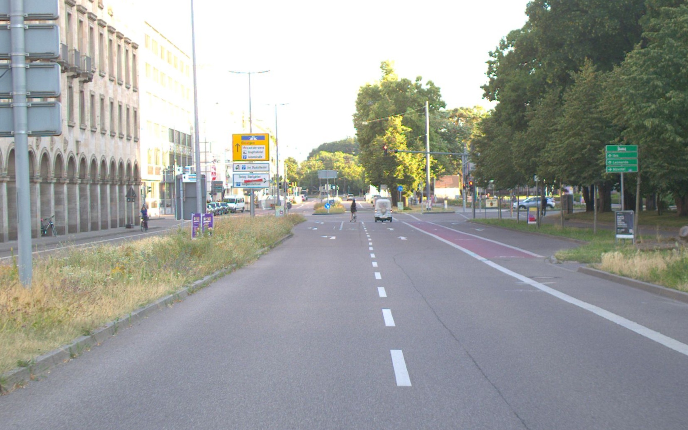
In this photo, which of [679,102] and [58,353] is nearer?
[58,353]

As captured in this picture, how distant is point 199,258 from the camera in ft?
90.8

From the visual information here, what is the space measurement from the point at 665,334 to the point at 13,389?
9192 mm

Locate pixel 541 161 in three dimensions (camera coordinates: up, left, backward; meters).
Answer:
(2.95, -11.10, -80.08)

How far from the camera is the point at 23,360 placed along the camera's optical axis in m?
12.5

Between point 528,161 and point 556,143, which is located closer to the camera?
point 556,143

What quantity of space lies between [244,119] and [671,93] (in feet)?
119

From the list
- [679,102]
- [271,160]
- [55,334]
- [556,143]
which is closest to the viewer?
[55,334]

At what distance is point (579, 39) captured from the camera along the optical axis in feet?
238

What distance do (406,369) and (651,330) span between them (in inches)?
223

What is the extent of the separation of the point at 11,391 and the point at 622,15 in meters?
63.7

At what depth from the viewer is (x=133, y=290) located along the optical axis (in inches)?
823

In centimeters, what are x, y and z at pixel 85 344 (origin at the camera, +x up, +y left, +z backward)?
(-131, 264, -1452)

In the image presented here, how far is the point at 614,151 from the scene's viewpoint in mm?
52637

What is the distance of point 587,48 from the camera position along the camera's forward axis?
239 ft

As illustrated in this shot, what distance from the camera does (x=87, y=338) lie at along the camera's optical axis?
14.9m

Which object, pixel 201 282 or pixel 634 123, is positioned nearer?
pixel 201 282

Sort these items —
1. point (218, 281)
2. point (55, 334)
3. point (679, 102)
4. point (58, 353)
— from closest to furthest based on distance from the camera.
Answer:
point (58, 353) < point (55, 334) < point (218, 281) < point (679, 102)

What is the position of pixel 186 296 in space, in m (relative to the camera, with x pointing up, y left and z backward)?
(-1.25, 2.44, -22.09)

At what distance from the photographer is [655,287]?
1035 inches

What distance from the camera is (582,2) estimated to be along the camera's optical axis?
75.0m

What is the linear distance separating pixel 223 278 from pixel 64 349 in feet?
46.3

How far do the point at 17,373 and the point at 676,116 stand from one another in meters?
33.2
